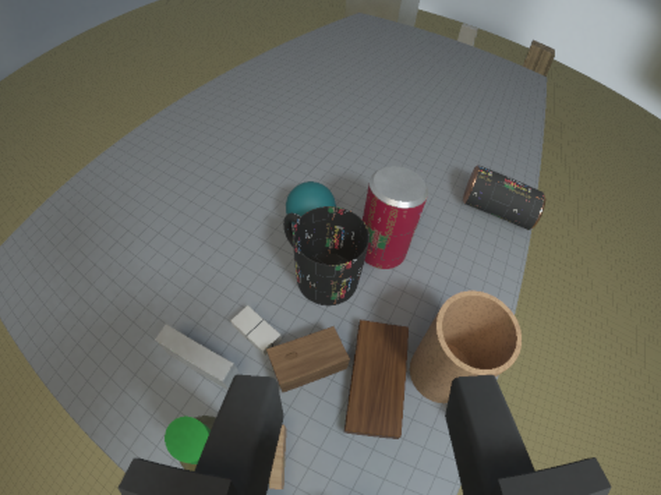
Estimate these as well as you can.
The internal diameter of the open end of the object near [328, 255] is 79 millimetres.
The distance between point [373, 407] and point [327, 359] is 68 millimetres.
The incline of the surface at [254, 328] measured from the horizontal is 1 degree.
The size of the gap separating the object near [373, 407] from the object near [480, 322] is 7 millimetres.
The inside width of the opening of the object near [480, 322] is 73 millimetres.
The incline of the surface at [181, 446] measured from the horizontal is 0 degrees.
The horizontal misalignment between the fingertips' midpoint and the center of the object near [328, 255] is 214 millimetres.
